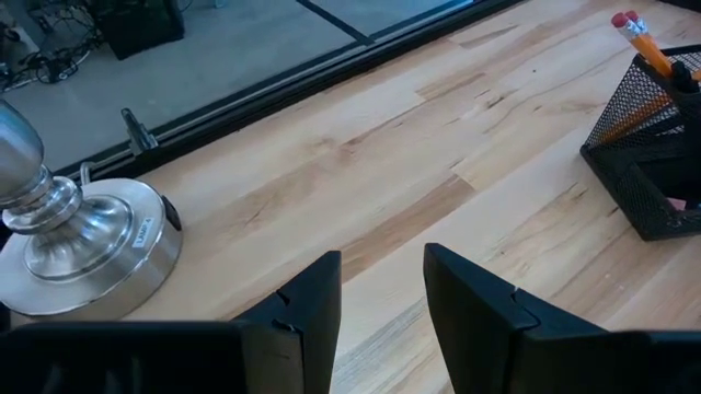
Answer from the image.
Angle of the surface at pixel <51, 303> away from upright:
81 degrees
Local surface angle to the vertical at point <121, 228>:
54 degrees
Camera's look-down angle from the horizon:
51 degrees
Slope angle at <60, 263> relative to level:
30 degrees
